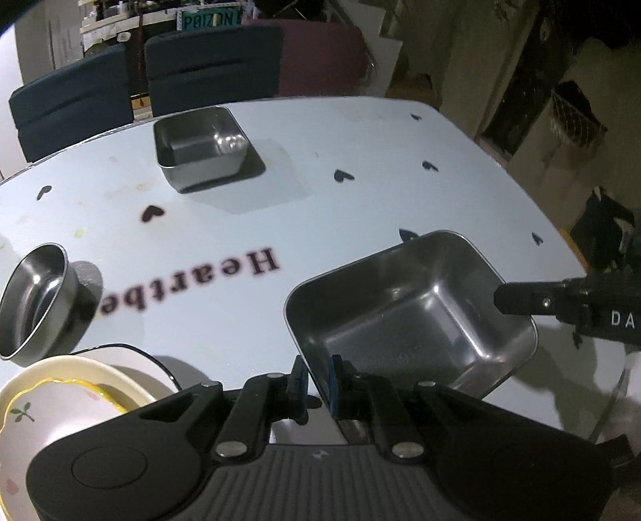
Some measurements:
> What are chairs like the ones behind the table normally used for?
Sitting on
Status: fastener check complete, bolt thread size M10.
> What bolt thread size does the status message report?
The status message reports a bolt thread size of M10.
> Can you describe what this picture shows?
A black gripper reaches over a white table with dark heart shapes on it, where metal containers and some bowls are set out, with dark chairs behind.
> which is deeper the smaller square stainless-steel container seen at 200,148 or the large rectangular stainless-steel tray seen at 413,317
the smaller square stainless-steel container
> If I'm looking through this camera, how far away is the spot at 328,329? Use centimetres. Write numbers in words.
twenty centimetres
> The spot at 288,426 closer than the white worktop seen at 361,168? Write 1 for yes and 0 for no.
1
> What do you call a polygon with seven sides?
A heptagon
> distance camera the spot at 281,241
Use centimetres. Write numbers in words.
twenty-eight centimetres
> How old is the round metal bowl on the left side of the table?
The photo can't show how old the bowl is.
